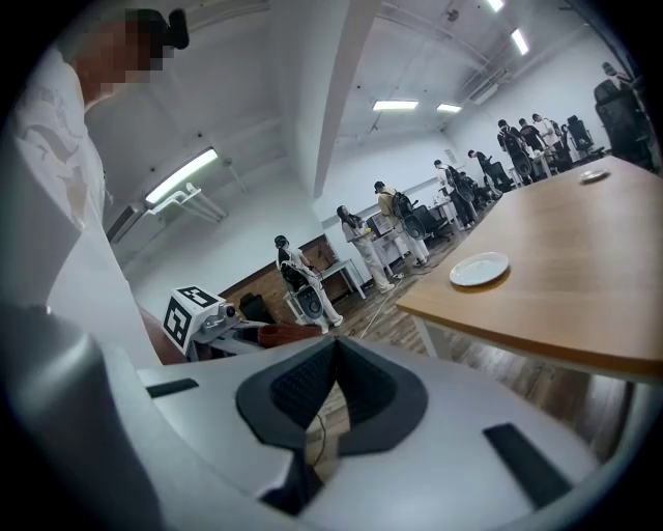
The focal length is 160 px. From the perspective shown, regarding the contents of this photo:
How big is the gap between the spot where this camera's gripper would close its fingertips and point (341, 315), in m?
2.53

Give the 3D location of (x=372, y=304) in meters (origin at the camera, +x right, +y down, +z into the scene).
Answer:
(0.537, 0.622, 2.273)

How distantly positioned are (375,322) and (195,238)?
3671 millimetres

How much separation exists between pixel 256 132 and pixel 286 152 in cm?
74.1

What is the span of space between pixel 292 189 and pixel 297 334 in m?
3.18

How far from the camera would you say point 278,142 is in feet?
7.33

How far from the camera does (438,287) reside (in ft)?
1.28

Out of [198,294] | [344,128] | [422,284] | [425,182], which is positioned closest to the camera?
[198,294]

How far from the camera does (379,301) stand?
2244 millimetres

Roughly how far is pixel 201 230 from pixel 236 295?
151.7cm

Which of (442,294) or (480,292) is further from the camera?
(442,294)

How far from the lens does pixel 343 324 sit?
7.269 ft

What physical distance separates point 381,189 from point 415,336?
2.19m

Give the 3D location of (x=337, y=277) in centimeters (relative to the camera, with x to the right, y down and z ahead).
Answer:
(1.4, 29.1, 311.7)

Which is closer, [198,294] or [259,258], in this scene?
[198,294]

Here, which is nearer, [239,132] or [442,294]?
[442,294]

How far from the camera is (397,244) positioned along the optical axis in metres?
3.31

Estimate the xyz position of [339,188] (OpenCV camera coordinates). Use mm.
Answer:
(55, -1496, 2967)

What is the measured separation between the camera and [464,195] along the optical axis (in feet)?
8.20

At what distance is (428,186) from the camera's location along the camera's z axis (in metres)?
3.34

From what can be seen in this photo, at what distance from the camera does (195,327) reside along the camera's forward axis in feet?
0.49

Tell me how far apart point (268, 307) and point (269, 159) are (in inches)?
113.65

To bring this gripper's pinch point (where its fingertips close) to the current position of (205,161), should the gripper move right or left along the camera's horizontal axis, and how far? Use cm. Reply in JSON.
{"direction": "left", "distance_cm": 169.0}

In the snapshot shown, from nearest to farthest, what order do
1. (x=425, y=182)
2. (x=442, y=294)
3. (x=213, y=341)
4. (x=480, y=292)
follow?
(x=213, y=341), (x=480, y=292), (x=442, y=294), (x=425, y=182)

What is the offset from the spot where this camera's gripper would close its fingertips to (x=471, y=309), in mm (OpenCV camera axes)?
(279, 41, 144)

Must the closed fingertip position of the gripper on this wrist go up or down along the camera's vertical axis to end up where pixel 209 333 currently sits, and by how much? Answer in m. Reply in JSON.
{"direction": "down", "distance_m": 0.038}

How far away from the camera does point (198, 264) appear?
2583 millimetres
